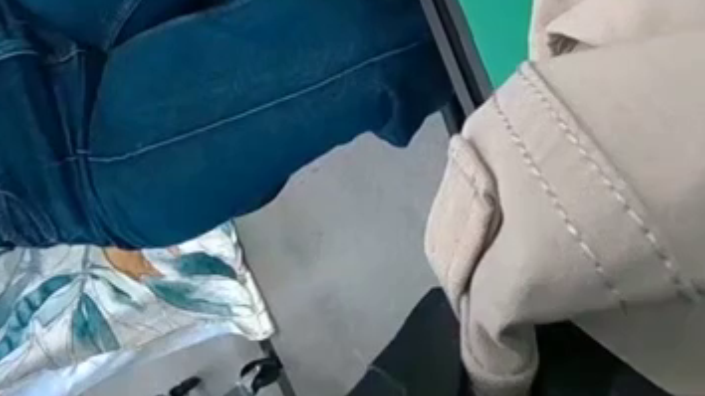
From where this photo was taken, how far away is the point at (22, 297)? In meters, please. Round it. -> around 1.97 m
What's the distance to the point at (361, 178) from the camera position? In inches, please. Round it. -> around 63 in
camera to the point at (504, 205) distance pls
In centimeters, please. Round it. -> around 8 cm
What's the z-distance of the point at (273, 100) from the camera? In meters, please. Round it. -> around 0.58 m
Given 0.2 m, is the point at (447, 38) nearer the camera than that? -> no
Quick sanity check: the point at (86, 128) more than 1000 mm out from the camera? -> no
